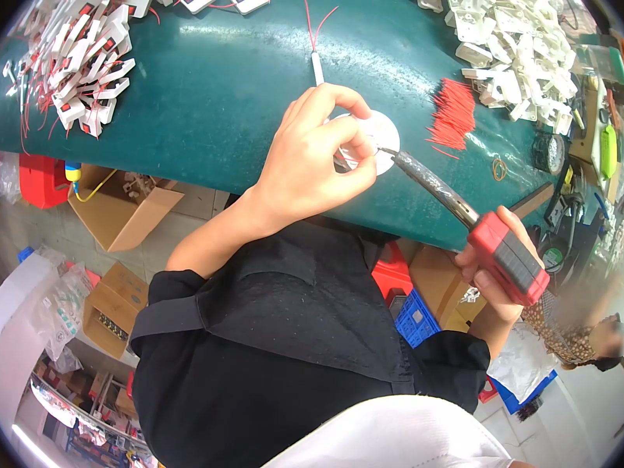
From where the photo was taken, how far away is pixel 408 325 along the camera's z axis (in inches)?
41.41

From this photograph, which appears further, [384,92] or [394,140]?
[384,92]

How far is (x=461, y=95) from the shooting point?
23.7 cm

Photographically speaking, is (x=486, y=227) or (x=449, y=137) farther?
(x=449, y=137)

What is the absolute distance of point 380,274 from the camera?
83.9 centimetres

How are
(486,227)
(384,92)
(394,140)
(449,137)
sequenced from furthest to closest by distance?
(449,137) > (384,92) > (394,140) > (486,227)

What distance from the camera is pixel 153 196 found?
607 millimetres

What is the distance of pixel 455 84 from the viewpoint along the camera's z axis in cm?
23.4

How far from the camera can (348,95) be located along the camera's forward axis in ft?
0.550

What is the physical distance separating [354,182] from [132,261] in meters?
1.344

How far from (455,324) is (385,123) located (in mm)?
859

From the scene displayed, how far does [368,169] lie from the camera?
0.191m

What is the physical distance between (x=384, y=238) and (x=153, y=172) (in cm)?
46.4

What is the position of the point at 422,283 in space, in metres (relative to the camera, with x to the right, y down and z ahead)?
(0.537, 0.240, 1.065)

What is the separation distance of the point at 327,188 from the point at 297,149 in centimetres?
4.0

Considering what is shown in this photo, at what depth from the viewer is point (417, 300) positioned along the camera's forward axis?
105.0 cm

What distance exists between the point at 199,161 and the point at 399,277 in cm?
76.7

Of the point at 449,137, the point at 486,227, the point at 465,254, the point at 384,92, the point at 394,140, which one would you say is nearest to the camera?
the point at 486,227

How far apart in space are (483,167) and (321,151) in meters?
0.303

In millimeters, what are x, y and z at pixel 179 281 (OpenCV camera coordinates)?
(-158, 56, 251)

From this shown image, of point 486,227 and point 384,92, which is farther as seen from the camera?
point 384,92

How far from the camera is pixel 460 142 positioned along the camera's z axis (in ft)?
0.906

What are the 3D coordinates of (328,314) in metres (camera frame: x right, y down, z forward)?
(0.017, 0.084, 0.238)
